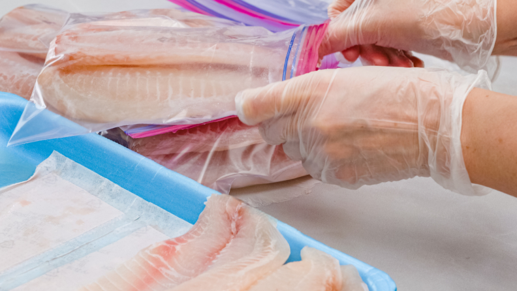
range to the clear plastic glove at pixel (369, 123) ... 342 millimeters.
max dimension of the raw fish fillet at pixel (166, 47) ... 180 millimeters.
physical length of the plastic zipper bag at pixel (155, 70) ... 222 millimeters.
